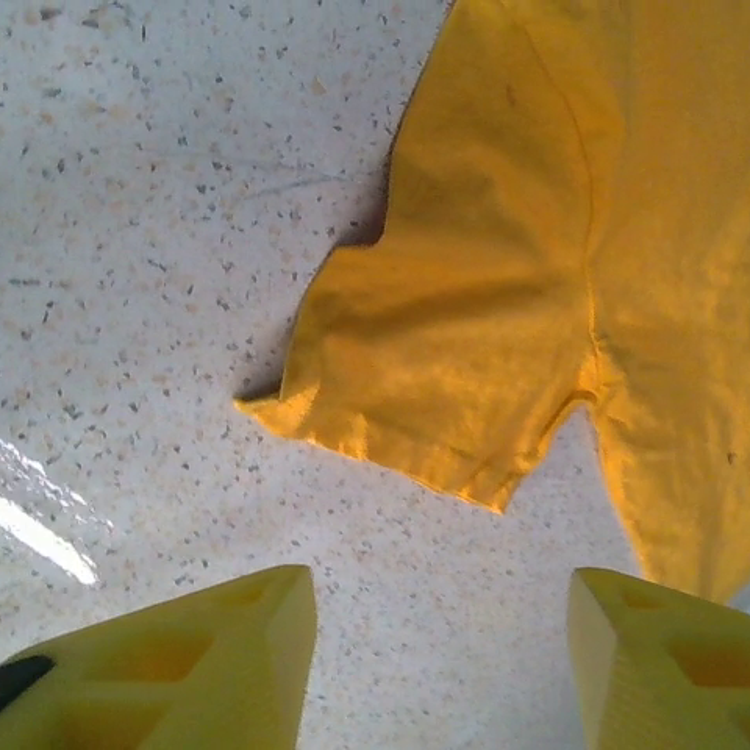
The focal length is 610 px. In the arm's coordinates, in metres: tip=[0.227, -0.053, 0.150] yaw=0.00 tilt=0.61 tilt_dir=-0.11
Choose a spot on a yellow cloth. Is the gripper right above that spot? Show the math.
Yellow cloth: pixel (660, 210)
Spot straight below the gripper: (192, 299)
Gap right in the image ≈ 0.215 m
Gap up in the image ≈ -0.004 m
Image right, in the arm's axes = (cos(yaw), sin(yaw)) = (cos(0.00), sin(0.00)) = (1.000, 0.000)
Image up, in the arm's axes = (-sin(yaw), cos(yaw)) = (0.000, 1.000)
Move = gap right × image right + gap up × image up = 0.215 × (1.000, 0.000) + (-0.004) × (0.000, 1.000) = (0.215, -0.004) m
Target = tip + move = (0.227, -0.053) + (0.215, -0.004) = (0.442, -0.057) m
Length of the move = √(0.215² + (-0.004)²) = 0.215 m
Lined up (within 0.02 m)? 0.215 ≥ 0.02, so no
